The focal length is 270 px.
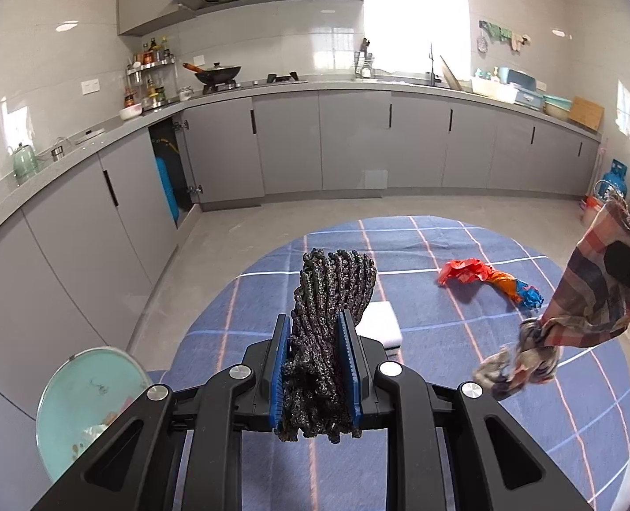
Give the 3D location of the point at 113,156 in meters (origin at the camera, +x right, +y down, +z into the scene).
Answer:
(-0.761, -0.374, 0.773)

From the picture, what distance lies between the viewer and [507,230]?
4.821ft

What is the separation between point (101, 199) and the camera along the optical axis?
725 mm

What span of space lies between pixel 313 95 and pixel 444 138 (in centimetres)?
89.4

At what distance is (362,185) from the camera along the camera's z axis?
68.96 inches

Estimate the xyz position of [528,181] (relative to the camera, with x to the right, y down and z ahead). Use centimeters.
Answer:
(183.0, -62.2, 174.0)

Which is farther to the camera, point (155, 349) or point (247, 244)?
point (247, 244)

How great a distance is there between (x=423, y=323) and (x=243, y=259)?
3.905ft

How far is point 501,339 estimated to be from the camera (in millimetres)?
253

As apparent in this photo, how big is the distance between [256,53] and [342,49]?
64.1 centimetres

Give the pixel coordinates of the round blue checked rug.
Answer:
(516, 422)

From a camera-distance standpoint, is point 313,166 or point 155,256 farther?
point 313,166

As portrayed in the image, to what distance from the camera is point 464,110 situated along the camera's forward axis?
1.408m

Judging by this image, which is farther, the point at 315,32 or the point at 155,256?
the point at 315,32

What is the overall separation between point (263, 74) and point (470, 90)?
1.620 m

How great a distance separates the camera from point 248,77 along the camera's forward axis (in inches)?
66.04

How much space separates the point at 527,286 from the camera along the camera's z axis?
0.274 m

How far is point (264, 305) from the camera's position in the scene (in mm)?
308
